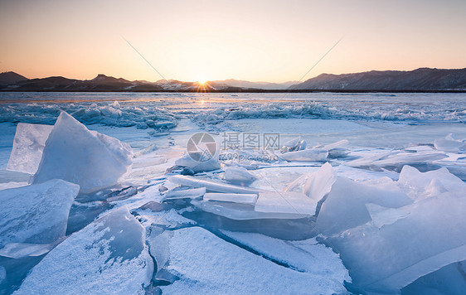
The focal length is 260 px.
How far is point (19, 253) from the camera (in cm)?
124.4
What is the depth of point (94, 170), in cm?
192.3
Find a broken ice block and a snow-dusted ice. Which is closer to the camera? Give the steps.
Broken ice block: at (294, 253), depth ≈ 126.2 cm
Snow-dusted ice: at (82, 157), depth ≈ 191.5 cm
Depths: 126.2 < 191.5
Closer: broken ice block
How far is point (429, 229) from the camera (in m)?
1.168
